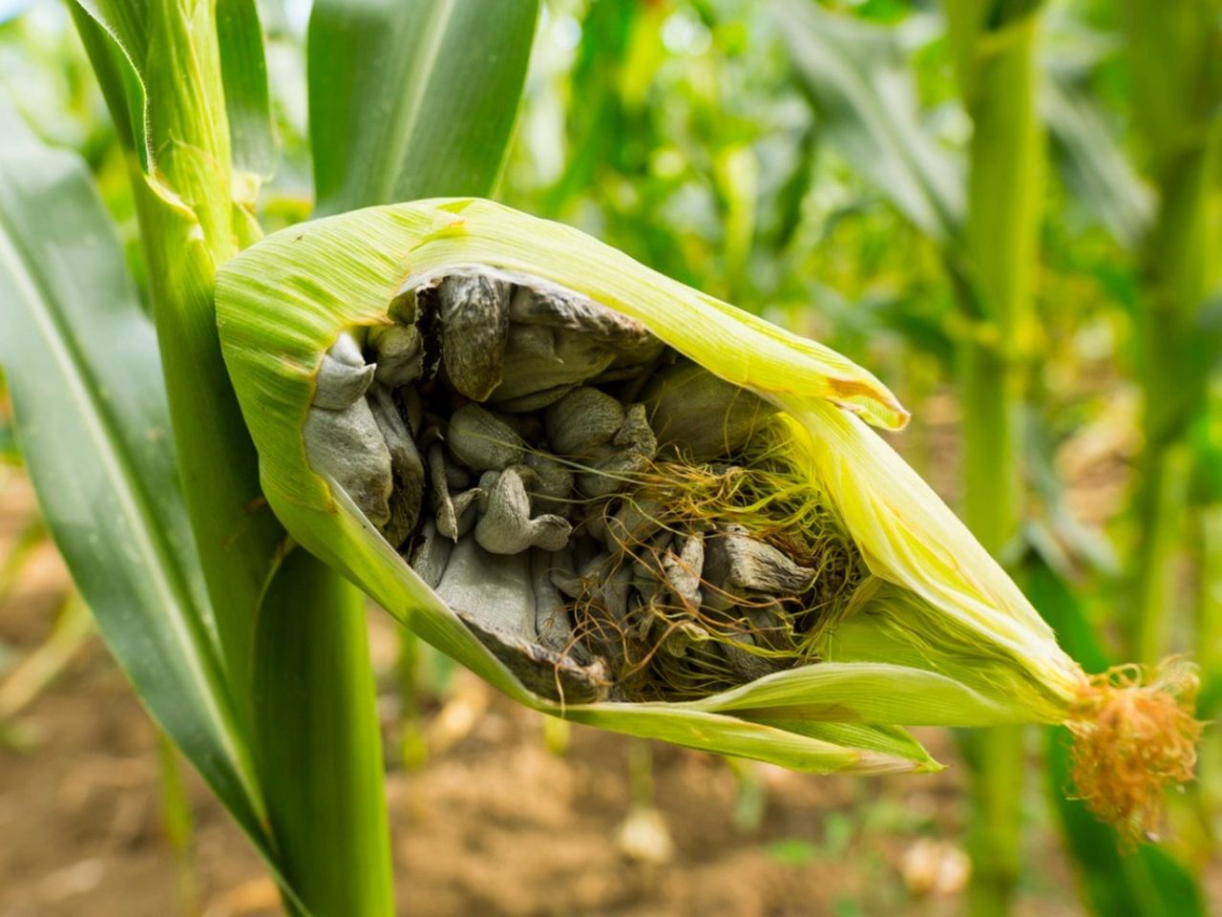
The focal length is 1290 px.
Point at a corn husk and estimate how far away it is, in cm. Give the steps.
Location: (826, 435)
Endpoints: (232, 266), (1178, 720)
Span in the image = sqrt((1178 - 232)**2 + (720 - 266)**2) = 1049 px
Physical span ~ 22.0 cm
Distance = focal length * physical span / span in the image = 1290 * 22.0 / 1049 = 27.1 cm
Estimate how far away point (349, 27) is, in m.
0.38
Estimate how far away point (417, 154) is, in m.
0.37
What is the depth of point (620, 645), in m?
0.28
